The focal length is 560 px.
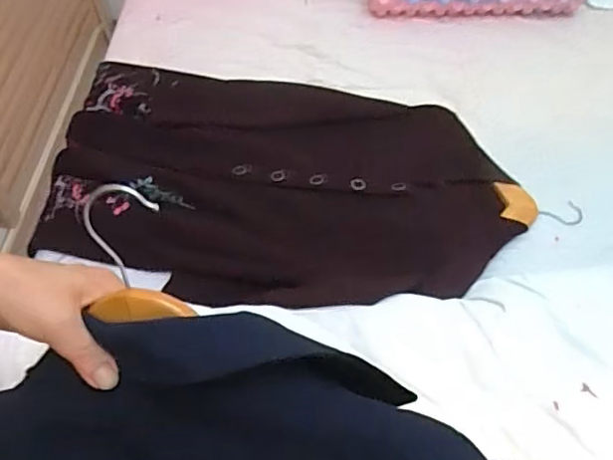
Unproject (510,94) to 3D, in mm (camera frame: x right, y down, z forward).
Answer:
(377, -251, 1023)

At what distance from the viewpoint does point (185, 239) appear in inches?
32.90

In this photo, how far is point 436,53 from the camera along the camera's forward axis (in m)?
1.096

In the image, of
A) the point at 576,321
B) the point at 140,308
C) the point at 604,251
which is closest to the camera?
the point at 140,308

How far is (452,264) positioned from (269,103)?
18.55 inches

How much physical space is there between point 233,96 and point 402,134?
33.0 centimetres

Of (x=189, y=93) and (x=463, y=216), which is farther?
(x=189, y=93)

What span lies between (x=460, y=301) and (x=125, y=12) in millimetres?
923

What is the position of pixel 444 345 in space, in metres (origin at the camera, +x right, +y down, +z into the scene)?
(0.161, 0.134, 0.649)

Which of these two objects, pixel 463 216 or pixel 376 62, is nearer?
pixel 463 216

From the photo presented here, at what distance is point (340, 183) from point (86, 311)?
0.603 m

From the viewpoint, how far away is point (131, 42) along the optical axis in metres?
1.131

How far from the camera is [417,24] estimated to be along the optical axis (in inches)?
45.37

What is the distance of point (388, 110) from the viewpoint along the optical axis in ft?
3.320

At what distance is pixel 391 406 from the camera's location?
1.210 feet

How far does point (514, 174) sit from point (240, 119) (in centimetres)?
49.2

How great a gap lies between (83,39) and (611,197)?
1368mm

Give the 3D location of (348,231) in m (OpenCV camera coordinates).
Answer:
(0.065, 0.002, 0.858)

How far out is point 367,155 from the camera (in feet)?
3.078

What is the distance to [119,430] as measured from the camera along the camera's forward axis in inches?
16.39

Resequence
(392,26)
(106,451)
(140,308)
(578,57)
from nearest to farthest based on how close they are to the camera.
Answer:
(140,308)
(106,451)
(578,57)
(392,26)

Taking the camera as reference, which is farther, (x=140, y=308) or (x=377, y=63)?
(x=377, y=63)

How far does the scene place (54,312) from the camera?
0.359 meters
